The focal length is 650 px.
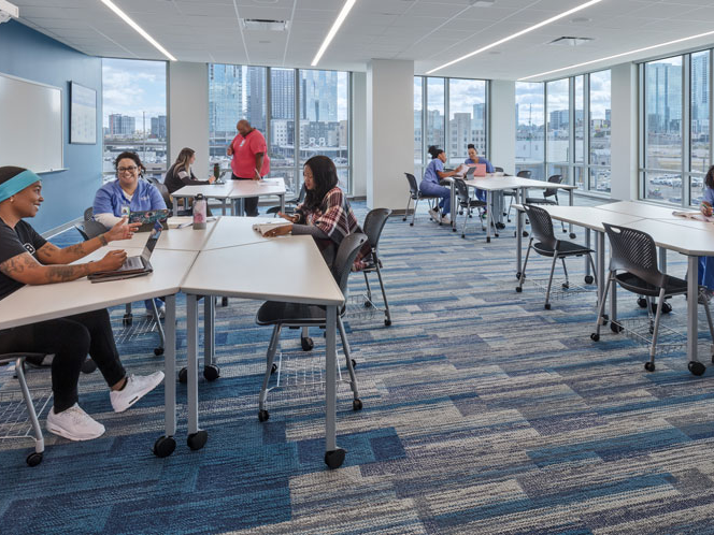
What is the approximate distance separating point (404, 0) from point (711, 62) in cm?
571

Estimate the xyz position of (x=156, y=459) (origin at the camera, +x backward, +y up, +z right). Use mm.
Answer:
(-2615, -755, -784)

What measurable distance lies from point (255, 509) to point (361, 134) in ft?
39.3

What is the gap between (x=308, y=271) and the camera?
2856mm

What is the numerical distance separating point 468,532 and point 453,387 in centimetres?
128

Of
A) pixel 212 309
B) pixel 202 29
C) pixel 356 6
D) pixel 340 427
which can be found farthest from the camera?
pixel 202 29

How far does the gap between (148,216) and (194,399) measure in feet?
4.78

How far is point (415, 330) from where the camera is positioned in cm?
437

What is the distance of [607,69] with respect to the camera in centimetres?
1202

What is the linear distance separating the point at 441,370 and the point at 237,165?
5.45 metres

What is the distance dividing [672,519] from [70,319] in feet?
7.95

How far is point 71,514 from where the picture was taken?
88.2 inches

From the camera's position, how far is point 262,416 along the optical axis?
293 centimetres

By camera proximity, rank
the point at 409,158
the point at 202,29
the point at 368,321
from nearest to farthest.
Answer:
the point at 368,321, the point at 202,29, the point at 409,158

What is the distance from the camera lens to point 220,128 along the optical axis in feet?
41.3

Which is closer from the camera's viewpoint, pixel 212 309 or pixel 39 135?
pixel 212 309

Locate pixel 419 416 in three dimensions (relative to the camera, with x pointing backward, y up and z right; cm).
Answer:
(-296, -68, 29)

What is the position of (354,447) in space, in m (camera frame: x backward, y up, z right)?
(-2.67, -0.74, -0.01)

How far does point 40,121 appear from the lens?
27.0ft

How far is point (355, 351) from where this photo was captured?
13.0 feet

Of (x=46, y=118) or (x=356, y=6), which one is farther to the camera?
(x=46, y=118)

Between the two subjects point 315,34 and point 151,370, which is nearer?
point 151,370

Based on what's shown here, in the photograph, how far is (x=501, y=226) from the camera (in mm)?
9188
